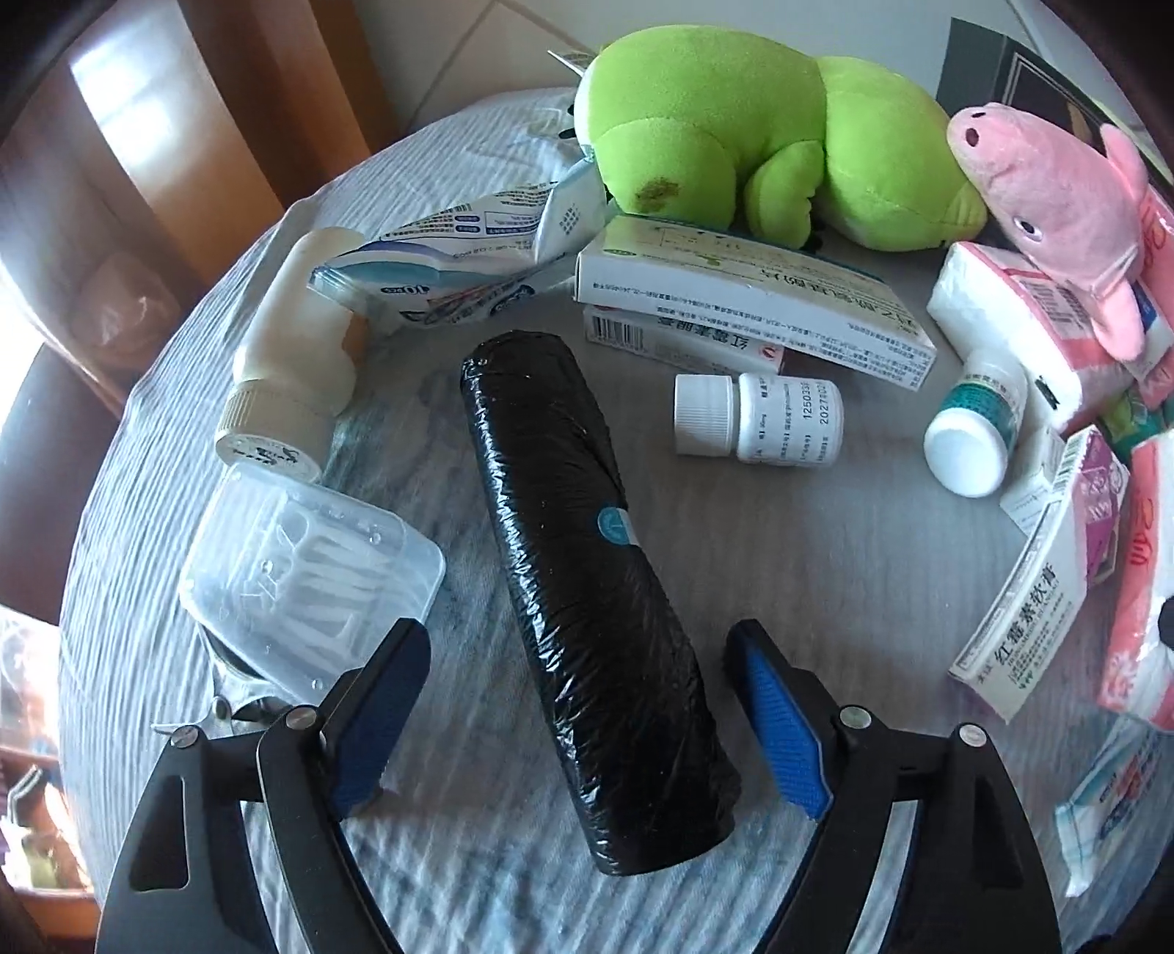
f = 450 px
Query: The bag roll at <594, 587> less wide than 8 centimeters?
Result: Yes.
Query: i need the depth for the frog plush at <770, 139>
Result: 13.1 centimeters.
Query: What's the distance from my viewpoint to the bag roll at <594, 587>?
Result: 9.4 centimeters.
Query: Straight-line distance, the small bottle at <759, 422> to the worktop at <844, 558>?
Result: 5.1 centimeters.
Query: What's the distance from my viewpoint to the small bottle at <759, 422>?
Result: 11.9 centimeters.
